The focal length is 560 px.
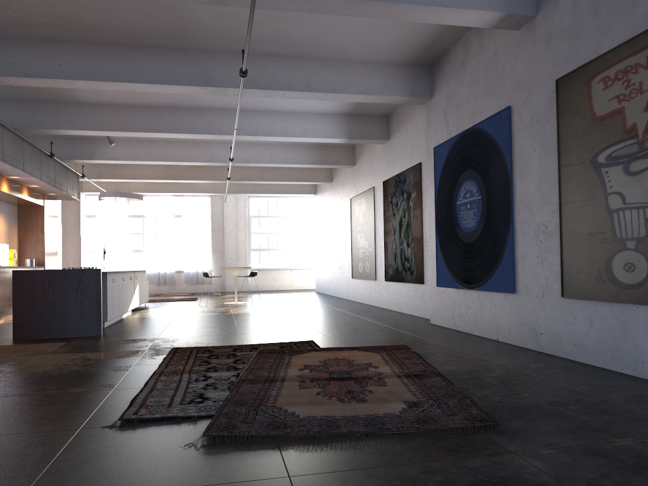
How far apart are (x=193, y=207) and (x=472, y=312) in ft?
53.6

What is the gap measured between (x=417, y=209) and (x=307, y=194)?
1042cm

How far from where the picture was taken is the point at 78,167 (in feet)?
50.8

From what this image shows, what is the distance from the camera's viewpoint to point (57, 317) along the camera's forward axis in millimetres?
7847

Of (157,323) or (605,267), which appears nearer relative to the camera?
(605,267)

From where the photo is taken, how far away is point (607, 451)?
274 centimetres

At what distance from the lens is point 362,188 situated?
44.5 ft

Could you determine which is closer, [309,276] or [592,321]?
[592,321]

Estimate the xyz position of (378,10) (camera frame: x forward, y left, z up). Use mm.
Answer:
(5581, -305, 2438)

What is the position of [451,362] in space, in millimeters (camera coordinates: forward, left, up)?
(5257, -973, -1010)

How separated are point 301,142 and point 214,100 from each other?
3.84 meters

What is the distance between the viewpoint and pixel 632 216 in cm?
448

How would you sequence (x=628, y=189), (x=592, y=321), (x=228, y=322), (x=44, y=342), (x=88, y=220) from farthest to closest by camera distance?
(x=88, y=220) → (x=228, y=322) → (x=44, y=342) → (x=592, y=321) → (x=628, y=189)

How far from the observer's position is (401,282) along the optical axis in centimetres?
1079

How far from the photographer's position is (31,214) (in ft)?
42.0

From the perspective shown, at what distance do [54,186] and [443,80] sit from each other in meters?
8.59

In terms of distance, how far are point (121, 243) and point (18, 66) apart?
47.1 ft

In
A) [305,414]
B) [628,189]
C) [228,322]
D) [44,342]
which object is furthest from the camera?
[228,322]

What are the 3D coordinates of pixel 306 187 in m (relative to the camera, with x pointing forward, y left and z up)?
(19.80, 1.46, 2.39)

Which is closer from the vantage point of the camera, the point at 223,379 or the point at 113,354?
the point at 223,379

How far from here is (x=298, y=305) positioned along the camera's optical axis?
1341 cm

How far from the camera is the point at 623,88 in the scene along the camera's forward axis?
455cm

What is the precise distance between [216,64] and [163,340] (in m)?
3.88
